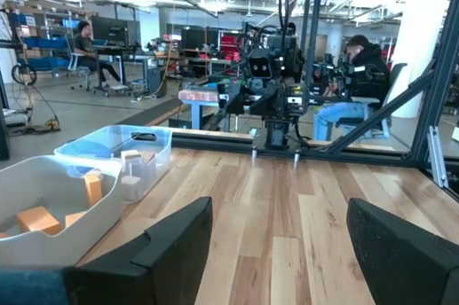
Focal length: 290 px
> to get to the block seen at (x=35, y=220), which way does the gripper go and how far on each axis
(a) right: 292 millimetres; down: 135 millimetres; forward: 213 millimetres
(b) left: 292 millimetres; up: 135 millimetres; forward: 213 millimetres
(c) right: 292 millimetres; up: 135 millimetres; forward: 213 millimetres
(d) left: 292 millimetres; down: 135 millimetres; forward: 213 millimetres
d
